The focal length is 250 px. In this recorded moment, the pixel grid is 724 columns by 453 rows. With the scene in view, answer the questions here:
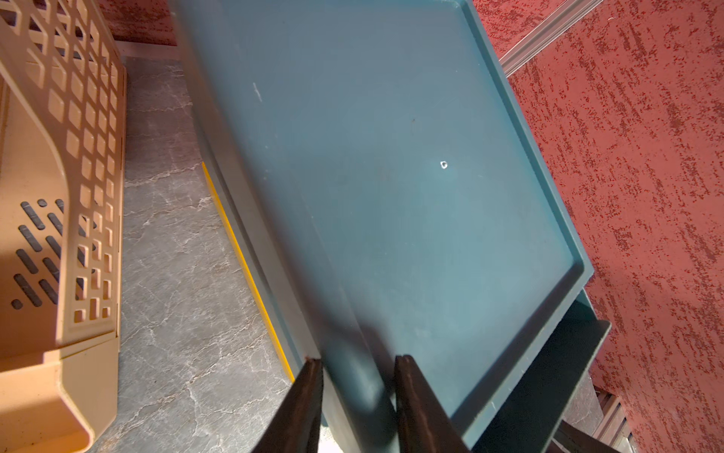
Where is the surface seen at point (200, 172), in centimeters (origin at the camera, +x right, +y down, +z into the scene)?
(-17.8, -5.4, 28.4)

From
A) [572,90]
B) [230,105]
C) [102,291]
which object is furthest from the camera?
[572,90]

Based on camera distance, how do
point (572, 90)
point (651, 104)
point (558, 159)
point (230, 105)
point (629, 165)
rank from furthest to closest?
1. point (558, 159)
2. point (572, 90)
3. point (629, 165)
4. point (651, 104)
5. point (230, 105)

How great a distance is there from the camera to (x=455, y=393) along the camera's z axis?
10.9 centimetres

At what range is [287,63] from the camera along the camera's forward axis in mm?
108

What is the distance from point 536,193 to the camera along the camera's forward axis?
17.1cm

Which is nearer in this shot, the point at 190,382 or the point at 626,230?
the point at 190,382

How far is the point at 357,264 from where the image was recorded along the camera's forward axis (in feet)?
0.336

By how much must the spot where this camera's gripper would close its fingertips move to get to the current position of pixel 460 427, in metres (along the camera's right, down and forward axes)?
(0.041, 0.026, 0.007)

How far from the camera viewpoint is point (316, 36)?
118 mm

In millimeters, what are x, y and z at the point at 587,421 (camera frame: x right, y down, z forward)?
(445, 359, 492)

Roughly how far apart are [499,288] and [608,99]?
1.888 ft

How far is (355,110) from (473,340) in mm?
115

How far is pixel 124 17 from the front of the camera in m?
0.276

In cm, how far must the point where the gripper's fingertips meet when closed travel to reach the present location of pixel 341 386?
1.0

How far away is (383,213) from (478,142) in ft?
0.281

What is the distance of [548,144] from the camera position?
57.0cm

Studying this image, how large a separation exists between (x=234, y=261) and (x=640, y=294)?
71.8 centimetres

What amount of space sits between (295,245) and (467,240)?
0.298ft

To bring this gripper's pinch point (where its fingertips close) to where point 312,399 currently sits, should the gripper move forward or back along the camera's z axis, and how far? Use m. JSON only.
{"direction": "back", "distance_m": 0.022}

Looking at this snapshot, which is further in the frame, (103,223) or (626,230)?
(626,230)

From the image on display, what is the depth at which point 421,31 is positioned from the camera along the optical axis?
0.153 m

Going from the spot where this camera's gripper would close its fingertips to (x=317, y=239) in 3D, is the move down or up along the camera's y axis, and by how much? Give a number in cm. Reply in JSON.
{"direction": "up", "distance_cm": 4.6}

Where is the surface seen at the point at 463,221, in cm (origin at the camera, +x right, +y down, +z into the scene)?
(5.5, -0.2, 13.5)

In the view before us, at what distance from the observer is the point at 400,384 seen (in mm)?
82

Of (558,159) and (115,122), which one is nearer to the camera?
(115,122)

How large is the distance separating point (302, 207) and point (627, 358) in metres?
0.770
